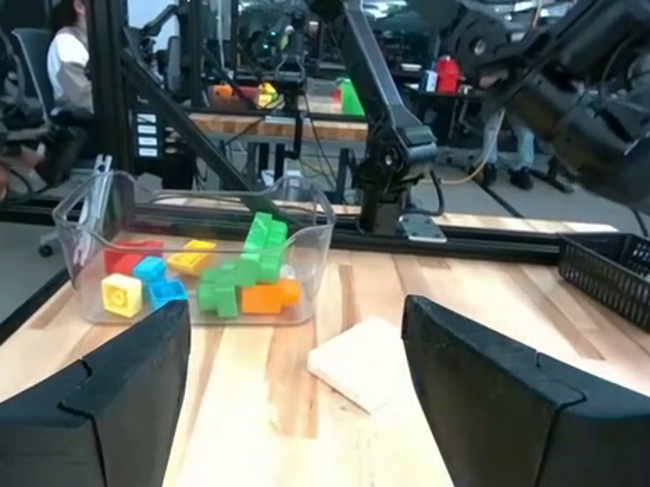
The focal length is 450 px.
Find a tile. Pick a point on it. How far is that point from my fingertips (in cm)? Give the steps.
Where the fingertips would meet: at (306, 322), depth ≈ 10.9 cm
Tile: at (368, 364), depth ≈ 36.0 cm
Ahead = object depth - fingertip depth = 36.0 - 10.9 = 25.1 cm
Right of the fingertips ≈ 7.4 cm
Down from the fingertips ≈ 7.6 cm
Total distance = √(ahead² + right² + down²) = √(25.1² + 7.4² + 7.6²) = 27.2 cm
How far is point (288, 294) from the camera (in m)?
0.425
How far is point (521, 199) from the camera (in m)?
3.513
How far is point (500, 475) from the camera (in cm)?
7.0
